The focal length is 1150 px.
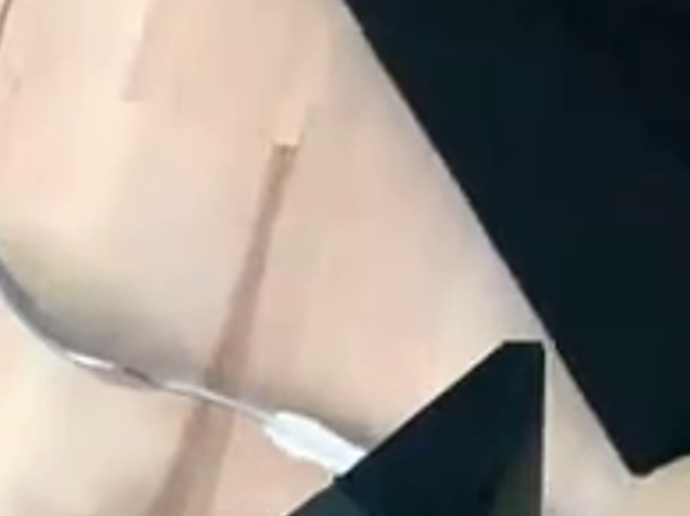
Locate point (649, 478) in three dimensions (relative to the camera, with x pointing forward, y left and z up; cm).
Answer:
(24.3, -6.6, -4.8)

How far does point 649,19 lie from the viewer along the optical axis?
0.804 feet

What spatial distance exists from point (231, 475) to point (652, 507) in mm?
93

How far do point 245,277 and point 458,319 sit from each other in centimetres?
4.9

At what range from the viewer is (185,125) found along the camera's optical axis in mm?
271

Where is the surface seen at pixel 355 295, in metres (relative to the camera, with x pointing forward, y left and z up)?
(0.260, -0.003, -0.008)

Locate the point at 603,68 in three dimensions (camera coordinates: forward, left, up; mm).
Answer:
(247, -57, 42)

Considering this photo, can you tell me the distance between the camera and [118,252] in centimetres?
27.3

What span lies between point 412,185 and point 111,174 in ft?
0.23

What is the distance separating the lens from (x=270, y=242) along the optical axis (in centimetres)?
26.5

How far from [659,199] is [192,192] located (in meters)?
0.10

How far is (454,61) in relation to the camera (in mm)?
254

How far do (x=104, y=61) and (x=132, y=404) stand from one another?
0.08 m

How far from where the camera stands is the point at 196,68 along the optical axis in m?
0.27

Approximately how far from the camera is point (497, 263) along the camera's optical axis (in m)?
0.25

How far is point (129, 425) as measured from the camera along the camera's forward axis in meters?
0.27

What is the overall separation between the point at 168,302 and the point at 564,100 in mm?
100

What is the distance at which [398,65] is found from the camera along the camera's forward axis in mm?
257
